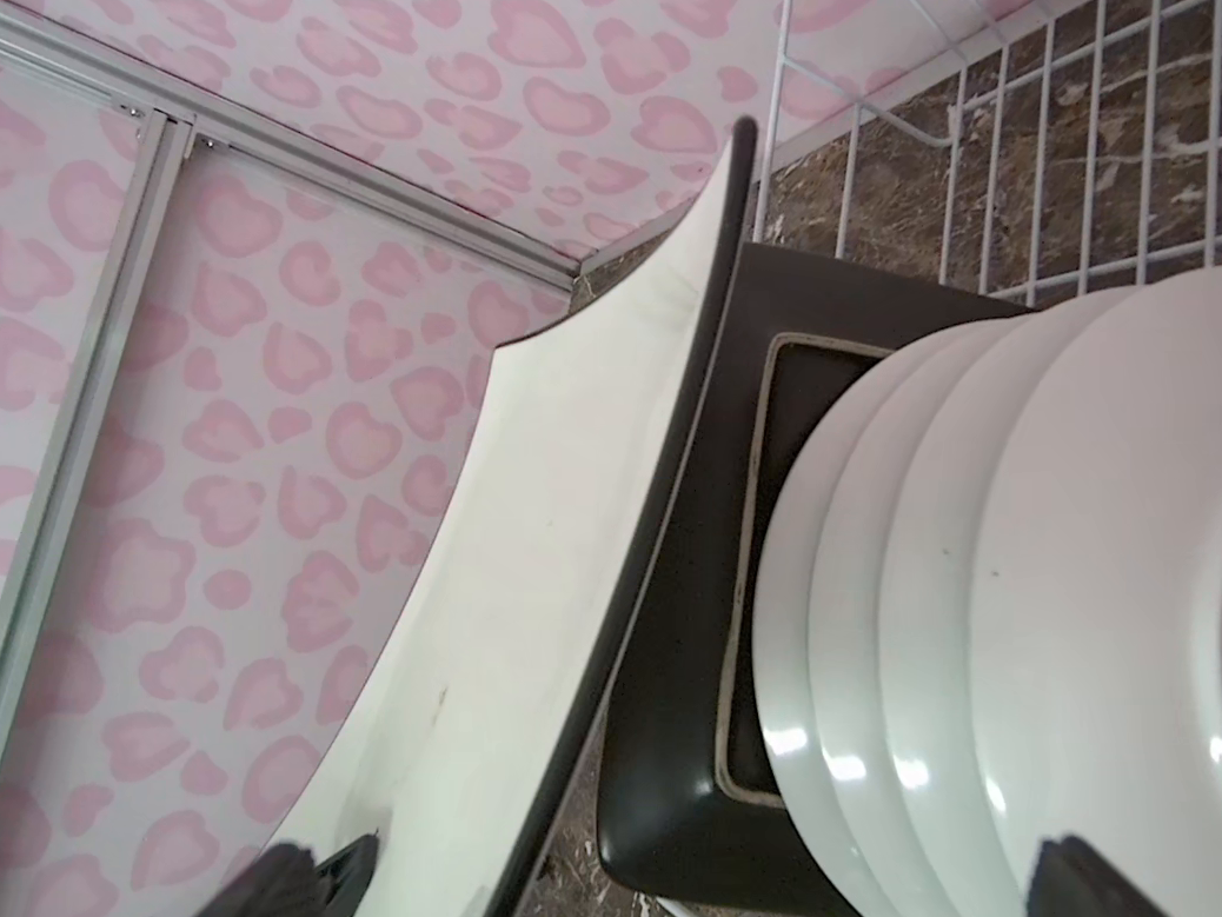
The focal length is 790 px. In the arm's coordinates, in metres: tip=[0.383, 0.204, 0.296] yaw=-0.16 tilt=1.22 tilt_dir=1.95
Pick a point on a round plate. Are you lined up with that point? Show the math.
Round plate: pixel (945, 487)
Spot straight below the gripper: (1188, 869)
Offset right in the image ≈ -0.022 m
Offset up in the image ≈ 0.082 m
Image right, in the arm's axes = (cos(yaw), sin(yaw)) = (cos(-0.16), sin(-0.16)) = (0.987, -0.159)
Image up, in the arm's axes = (-sin(yaw), cos(yaw)) = (0.159, 0.987)
Move = offset right × image right + offset up × image up = -0.022 × (0.987, -0.159) + 0.082 × (0.159, 0.987) = (-0.009, 0.084) m
Target = tip + move = (0.383, 0.204) + (-0.009, 0.084) = (0.374, 0.288) m
Length of the move = √((-0.009)² + 0.084²) = 0.084 m
Lined up (within 0.02 m)? 0.084 ≥ 0.02, so no
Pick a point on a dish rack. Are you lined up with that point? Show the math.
Dish rack: pixel (1181, 105)
Spot straight below the gripper: (1188, 869)
Offset right in the image ≈ 0.018 m
Offset up in the image ≈ 0.291 m
Image right, in the arm's axes = (cos(yaw), sin(yaw)) = (cos(-0.16), sin(-0.16)) = (0.987, -0.159)
Image up, in the arm's axes = (-sin(yaw), cos(yaw)) = (0.159, 0.987)
Move = offset right × image right + offset up × image up = 0.018 × (0.987, -0.159) + 0.291 × (0.159, 0.987) = (0.064, 0.284) m
Target = tip + move = (0.383, 0.204) + (0.064, 0.284) = (0.447, 0.488) m
Length of the move = √(0.064² + 0.284²) = 0.291 m
Lined up (within 0.02 m)? 0.291 ≥ 0.02, so no
